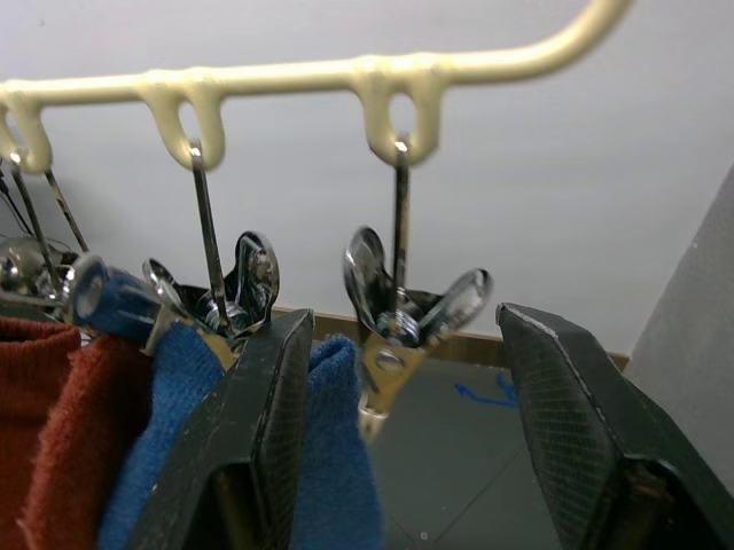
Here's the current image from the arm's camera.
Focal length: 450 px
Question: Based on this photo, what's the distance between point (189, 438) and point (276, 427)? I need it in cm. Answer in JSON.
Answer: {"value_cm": 1.3}

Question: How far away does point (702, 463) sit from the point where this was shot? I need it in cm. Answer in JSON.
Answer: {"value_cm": 6.1}

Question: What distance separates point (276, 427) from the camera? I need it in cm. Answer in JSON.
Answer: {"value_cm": 6.9}

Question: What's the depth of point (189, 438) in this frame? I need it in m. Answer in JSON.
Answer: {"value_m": 0.066}

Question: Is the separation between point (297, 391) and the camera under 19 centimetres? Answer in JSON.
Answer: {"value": true}

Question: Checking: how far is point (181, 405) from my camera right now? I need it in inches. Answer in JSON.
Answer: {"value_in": 4.3}

